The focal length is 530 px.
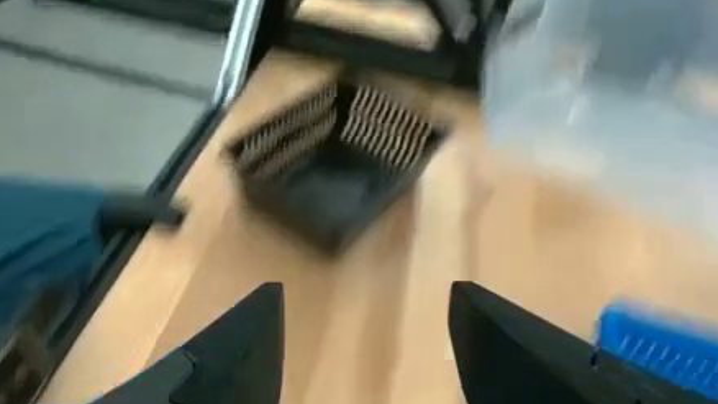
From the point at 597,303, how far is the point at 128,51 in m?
2.153

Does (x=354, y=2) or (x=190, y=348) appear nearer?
(x=190, y=348)

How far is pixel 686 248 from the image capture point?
44.7cm

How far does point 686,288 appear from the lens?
16.26 inches

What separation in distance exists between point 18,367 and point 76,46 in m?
2.199

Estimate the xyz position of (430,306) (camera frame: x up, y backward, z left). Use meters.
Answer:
(-0.070, -0.358, -0.047)

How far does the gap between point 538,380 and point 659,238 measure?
438 millimetres

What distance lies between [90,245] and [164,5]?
0.354 metres

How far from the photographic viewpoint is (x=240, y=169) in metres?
0.366

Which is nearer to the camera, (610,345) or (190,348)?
(190,348)

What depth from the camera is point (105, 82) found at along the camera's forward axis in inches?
75.62

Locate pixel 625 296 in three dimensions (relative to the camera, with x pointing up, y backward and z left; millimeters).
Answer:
(-68, -396, -191)

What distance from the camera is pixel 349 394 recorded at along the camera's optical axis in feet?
0.987

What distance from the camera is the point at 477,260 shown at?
1.300 ft

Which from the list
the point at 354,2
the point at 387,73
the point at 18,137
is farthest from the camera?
the point at 18,137

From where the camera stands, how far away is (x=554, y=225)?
441 mm

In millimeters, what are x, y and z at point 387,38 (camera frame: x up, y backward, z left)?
(184, -606, -31)

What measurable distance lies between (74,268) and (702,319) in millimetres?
430

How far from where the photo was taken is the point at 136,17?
1.949 ft

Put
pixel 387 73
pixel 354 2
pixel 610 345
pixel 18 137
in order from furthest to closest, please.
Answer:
pixel 18 137 > pixel 354 2 > pixel 387 73 > pixel 610 345

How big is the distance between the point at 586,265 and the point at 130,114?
68.31 inches

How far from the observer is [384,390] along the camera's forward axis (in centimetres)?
30.7

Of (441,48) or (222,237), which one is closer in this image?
(222,237)
